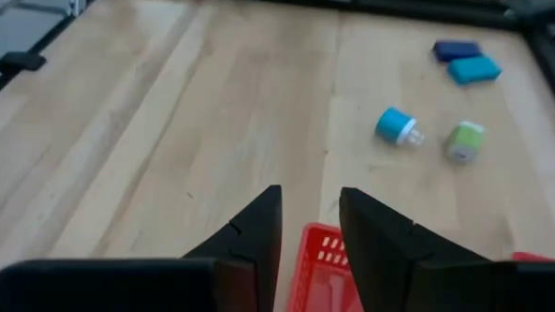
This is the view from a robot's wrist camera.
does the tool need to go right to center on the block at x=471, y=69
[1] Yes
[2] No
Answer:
1
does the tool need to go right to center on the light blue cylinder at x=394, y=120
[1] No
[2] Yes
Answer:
2
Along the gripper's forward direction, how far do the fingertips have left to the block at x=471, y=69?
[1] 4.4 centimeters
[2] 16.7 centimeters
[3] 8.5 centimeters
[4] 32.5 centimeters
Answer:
4
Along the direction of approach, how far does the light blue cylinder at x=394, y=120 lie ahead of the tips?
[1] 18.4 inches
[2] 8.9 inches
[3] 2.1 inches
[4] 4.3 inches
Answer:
2
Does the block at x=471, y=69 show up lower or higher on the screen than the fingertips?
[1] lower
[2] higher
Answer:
2
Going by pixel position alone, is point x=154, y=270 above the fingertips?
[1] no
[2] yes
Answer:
1
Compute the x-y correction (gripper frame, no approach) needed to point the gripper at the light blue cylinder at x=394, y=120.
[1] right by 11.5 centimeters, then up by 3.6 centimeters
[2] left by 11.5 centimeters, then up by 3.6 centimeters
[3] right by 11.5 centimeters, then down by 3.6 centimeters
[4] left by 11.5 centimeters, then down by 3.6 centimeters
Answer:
3
